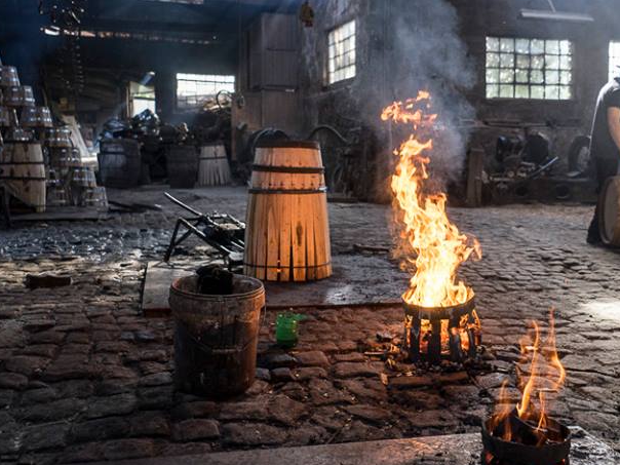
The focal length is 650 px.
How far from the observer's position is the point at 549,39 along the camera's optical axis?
16263mm

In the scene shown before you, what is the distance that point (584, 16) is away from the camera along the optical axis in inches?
631

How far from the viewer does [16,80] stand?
11.3 m

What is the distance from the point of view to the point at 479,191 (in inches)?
521

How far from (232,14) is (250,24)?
6.11 feet

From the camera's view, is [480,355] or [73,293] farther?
[73,293]

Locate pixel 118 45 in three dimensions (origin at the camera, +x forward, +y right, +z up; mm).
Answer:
(26252, -7556, 7435)

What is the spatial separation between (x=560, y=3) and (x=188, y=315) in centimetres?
1633

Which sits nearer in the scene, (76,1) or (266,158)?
(266,158)

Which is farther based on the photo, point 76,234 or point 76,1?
point 76,1

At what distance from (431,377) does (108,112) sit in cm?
3130

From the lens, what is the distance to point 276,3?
20850 millimetres

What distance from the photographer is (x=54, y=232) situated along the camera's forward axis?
905 centimetres

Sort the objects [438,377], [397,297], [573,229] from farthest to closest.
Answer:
[573,229], [397,297], [438,377]

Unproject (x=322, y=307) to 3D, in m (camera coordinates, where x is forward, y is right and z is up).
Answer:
(4.62, 0.10, -0.53)

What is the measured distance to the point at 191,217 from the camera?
434 inches

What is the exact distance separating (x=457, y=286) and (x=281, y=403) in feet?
4.12

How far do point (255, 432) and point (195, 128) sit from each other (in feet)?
67.3

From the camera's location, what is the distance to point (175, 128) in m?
20.5

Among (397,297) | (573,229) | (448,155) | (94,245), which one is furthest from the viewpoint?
(448,155)

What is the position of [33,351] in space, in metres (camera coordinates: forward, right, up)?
(3.83, -1.55, -0.67)

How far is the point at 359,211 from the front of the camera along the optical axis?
11.6m

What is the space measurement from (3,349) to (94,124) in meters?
30.1
